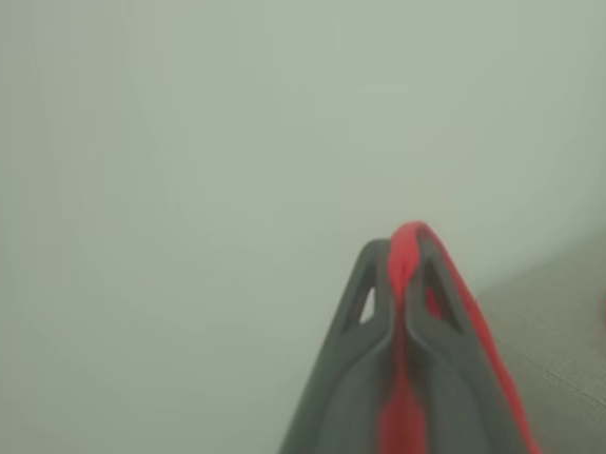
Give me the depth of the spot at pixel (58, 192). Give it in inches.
22.8

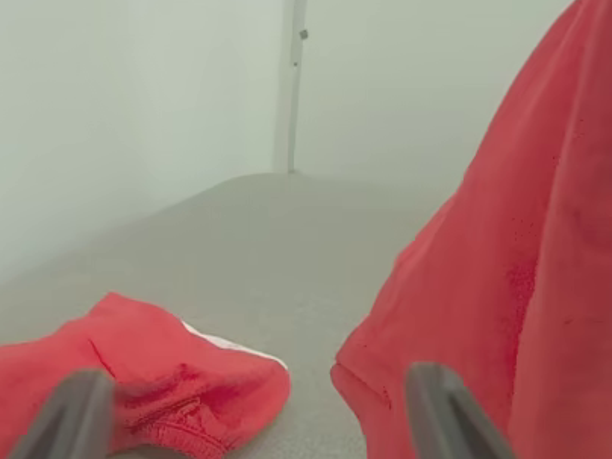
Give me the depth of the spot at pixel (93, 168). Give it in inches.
43.4

